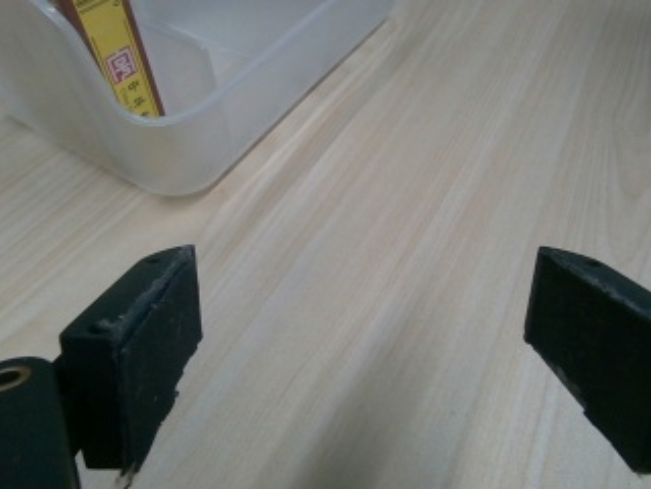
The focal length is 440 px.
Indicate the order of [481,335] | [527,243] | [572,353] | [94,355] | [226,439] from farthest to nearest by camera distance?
[527,243]
[481,335]
[226,439]
[572,353]
[94,355]

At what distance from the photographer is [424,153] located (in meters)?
0.218

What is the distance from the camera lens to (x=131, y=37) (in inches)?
6.12

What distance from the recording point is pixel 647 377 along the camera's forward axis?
0.068 meters

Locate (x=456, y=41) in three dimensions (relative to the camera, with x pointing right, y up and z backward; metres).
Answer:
(0.083, 0.129, -0.279)

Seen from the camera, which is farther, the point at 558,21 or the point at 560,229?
the point at 558,21

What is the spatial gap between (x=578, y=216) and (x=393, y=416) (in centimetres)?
12.8

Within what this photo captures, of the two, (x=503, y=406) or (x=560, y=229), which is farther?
(x=560, y=229)

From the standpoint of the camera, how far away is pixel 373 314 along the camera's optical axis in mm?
167

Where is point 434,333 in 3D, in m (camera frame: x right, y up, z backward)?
(0.040, -0.033, -0.163)

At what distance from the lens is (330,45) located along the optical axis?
22.5cm

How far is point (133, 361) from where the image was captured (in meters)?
0.065

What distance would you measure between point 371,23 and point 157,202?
17.2cm

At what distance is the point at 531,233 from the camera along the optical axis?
19.3cm

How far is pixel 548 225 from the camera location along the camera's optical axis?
0.642 feet

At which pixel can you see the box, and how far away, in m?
[112,51], 0.152 m

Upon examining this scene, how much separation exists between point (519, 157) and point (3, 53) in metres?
0.224

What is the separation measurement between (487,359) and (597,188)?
11.2 centimetres
